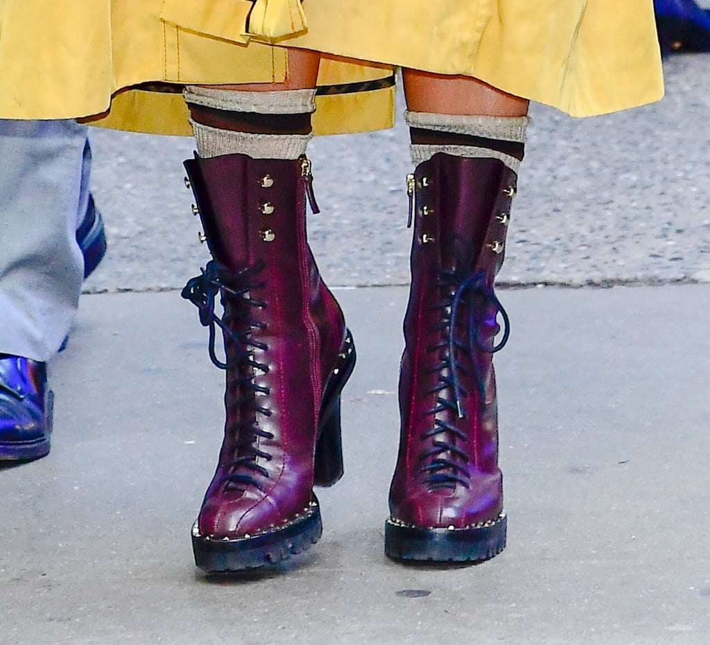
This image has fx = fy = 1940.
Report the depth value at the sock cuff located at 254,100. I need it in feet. 5.0
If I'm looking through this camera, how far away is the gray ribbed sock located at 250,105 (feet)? 5.0
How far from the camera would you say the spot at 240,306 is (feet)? 5.1
